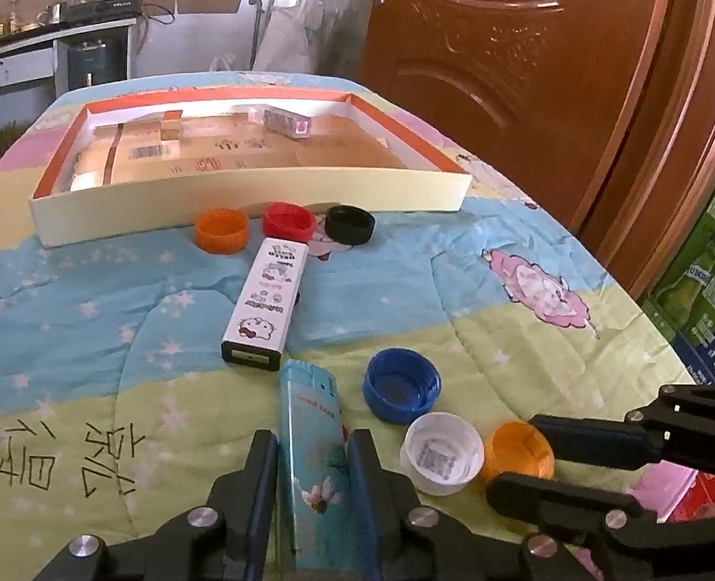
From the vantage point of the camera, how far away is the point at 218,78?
561 millimetres

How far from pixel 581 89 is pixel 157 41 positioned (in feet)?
6.26

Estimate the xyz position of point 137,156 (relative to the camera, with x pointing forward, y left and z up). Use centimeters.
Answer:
(26.8, 17.1, 11.3)

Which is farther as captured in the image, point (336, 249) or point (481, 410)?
point (336, 249)

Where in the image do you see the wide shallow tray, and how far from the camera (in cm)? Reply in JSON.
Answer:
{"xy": [248, 202], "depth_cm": 22.7}

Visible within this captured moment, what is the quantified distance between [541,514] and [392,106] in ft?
2.02

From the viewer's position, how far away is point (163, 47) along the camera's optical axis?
154.8cm

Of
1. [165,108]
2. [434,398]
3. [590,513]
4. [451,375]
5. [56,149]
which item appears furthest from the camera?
[165,108]

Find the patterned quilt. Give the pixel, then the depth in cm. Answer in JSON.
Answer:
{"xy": [17, 340], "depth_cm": 12.7}

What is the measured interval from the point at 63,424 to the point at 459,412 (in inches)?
6.32

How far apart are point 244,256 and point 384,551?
0.17 meters

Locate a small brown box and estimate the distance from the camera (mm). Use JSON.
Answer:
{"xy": [171, 123], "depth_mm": 292}

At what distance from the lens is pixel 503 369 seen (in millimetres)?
185

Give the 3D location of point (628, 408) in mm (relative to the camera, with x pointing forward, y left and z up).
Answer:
(187, -164, -63)

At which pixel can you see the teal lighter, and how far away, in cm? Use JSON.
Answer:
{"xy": [312, 462], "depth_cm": 11.1}

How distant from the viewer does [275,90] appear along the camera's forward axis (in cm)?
39.3

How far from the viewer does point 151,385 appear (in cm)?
13.4

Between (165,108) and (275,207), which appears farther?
(165,108)

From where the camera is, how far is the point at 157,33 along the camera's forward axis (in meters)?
1.49

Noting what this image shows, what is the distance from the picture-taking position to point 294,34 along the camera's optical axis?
4.247 feet

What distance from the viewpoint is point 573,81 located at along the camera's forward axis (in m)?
0.54
